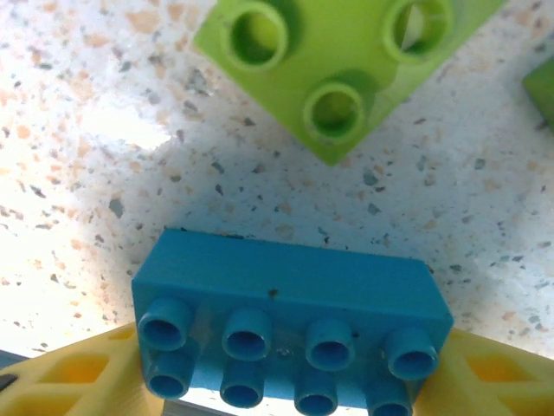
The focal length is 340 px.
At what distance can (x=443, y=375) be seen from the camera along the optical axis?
68 mm

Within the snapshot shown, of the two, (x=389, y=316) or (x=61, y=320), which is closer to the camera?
(x=389, y=316)

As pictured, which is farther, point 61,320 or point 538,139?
point 61,320

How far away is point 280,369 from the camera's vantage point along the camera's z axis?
0.074 metres

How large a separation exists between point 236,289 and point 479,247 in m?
0.057

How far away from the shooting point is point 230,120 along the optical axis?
68 millimetres

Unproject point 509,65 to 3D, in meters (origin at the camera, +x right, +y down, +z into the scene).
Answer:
(0.041, -0.026, 0.060)

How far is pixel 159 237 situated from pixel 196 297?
2.0cm

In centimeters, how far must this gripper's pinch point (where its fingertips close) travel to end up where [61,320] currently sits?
6.6

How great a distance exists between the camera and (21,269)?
0.299 ft

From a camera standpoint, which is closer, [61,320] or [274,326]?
[274,326]

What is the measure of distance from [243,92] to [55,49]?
1.43 inches

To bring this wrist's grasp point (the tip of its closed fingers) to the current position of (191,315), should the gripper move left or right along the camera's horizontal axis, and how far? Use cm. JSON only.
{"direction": "left", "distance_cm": 1.8}

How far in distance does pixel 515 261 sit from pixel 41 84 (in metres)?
0.111

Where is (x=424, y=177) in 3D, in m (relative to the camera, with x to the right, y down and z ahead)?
(0.031, -0.007, 0.071)

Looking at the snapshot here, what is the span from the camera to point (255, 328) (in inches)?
2.47

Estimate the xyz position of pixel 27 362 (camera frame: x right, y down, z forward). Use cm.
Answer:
(-5.1, 3.0, 6.8)

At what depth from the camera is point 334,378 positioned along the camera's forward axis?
74mm

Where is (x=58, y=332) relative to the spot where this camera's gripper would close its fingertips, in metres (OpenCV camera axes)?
(-0.069, 0.002, 0.010)

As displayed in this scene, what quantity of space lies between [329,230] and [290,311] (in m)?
0.022

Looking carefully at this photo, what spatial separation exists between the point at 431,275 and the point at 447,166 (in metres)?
0.029

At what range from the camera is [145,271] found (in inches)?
2.64

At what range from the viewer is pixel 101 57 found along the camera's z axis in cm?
6.4

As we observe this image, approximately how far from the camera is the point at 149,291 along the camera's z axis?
2.58 inches
